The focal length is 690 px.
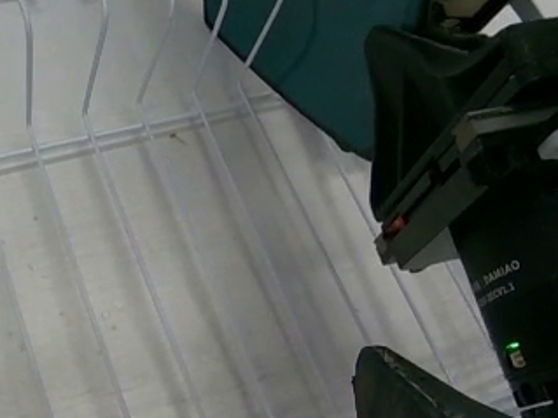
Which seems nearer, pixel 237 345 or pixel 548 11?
pixel 237 345

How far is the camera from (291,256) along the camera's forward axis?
359mm

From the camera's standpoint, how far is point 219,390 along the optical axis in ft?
1.03

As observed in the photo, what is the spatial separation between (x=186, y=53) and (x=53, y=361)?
19.6 centimetres

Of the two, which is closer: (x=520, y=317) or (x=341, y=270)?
(x=520, y=317)

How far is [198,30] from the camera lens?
414 millimetres

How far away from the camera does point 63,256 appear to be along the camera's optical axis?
32.4 cm

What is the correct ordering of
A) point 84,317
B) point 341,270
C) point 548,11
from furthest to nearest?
point 548,11
point 341,270
point 84,317

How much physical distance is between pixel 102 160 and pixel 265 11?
0.367ft

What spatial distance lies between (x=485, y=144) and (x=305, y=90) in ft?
0.58

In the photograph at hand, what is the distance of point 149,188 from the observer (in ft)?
1.16

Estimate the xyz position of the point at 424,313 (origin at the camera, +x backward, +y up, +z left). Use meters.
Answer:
(-0.365, -0.055, -0.074)

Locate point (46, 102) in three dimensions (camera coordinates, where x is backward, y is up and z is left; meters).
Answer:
(-0.362, 0.057, 0.124)

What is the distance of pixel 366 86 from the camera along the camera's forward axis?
30.8cm

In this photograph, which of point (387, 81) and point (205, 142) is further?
point (205, 142)

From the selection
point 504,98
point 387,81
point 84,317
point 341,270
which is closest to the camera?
point 504,98

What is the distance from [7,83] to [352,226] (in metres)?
0.20

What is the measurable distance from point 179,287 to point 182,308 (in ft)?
0.04

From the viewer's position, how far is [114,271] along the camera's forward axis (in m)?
0.33

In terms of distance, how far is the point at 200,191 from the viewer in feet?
1.19

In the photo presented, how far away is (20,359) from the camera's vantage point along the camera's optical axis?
0.29 meters

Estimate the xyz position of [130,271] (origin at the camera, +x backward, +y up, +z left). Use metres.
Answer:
(-0.330, -0.031, 0.073)

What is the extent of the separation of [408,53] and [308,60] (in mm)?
100
